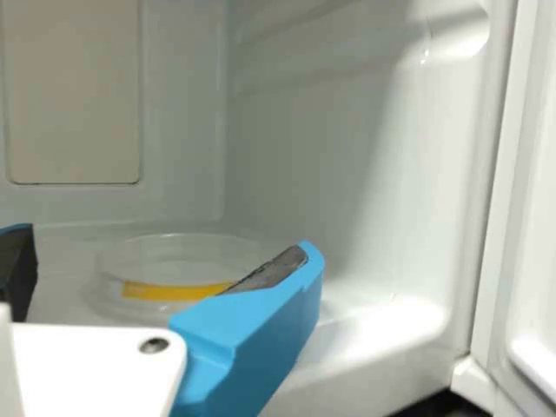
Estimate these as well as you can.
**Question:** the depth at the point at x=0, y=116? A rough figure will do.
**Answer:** 11 in

